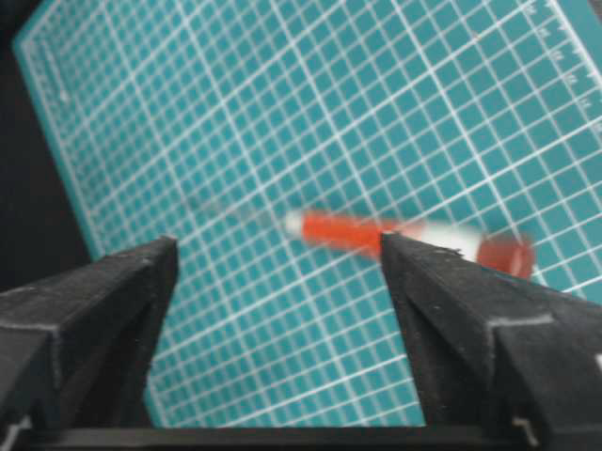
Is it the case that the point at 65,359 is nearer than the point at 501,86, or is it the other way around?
the point at 65,359

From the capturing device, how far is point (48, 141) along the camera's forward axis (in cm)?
39.4

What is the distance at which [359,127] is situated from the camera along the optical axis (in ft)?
0.856

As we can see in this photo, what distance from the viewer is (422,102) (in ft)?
0.798

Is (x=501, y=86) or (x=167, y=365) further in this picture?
(x=167, y=365)

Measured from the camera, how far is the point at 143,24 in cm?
33.5

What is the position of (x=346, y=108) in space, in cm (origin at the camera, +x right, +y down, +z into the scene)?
(2.5, -5.0, 26.4)

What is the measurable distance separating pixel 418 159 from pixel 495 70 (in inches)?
1.77

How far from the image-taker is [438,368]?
123 mm

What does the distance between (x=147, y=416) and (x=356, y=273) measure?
174mm

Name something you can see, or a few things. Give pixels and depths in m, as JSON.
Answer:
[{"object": "screwdriver", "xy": [362, 232], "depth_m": 0.248}]

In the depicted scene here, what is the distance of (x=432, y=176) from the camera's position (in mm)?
243

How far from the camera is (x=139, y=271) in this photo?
120mm

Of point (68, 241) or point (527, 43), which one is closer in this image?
point (527, 43)

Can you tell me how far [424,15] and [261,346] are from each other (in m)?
0.173

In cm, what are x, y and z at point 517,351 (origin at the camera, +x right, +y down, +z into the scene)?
(2.9, 1.6, 7.5)

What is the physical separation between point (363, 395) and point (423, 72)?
0.143 metres

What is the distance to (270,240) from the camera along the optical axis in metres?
0.294
